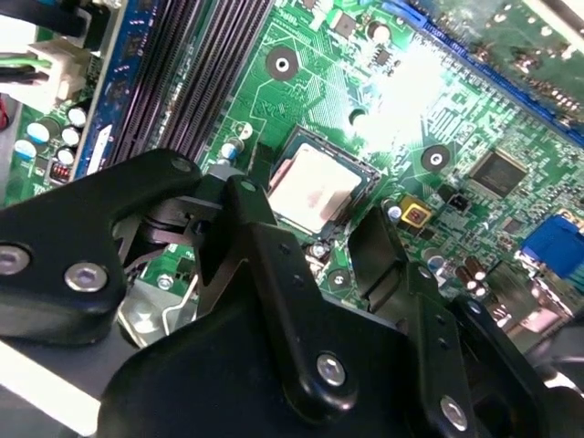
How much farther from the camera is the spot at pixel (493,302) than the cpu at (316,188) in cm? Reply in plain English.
How much farther the spot at pixel (493,302) is than the cpu at (316,188) from the camera: 3.6 cm.

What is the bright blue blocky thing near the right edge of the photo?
A blue connector port

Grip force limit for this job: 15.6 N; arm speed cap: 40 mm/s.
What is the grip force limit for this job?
The grip force limit is 15.6 N.

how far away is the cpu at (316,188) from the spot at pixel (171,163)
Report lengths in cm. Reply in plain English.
Measured in 3D, the distance from the spot at pixel (171,163) to the cpu at (316,188) is 6.8 cm.

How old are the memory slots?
Can't tell from the photo

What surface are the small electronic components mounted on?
They are mounted on a green printed circuit board.

